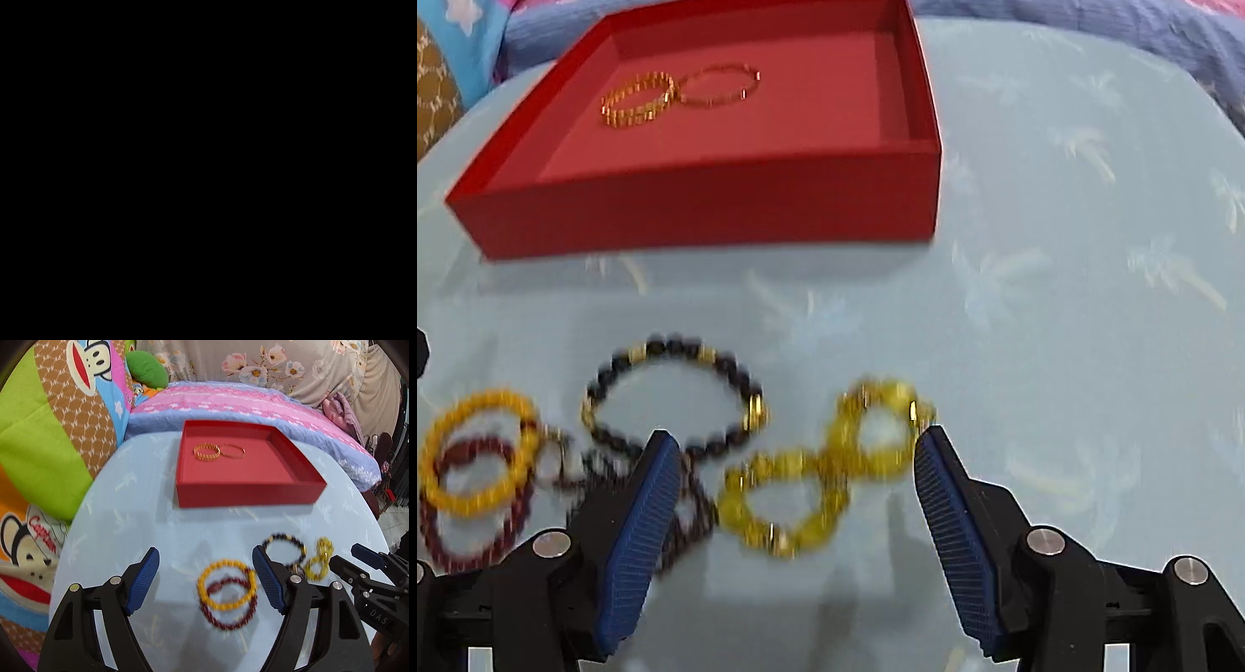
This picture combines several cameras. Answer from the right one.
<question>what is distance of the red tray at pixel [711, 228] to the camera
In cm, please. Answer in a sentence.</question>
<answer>The z-distance from the camera to the red tray at pixel [711, 228] is 21.9 centimetres.</answer>
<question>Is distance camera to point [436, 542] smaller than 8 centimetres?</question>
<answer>No</answer>
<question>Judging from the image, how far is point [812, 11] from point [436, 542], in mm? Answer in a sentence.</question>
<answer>The distance separating point [812, 11] and point [436, 542] is roughly 409 millimetres.</answer>
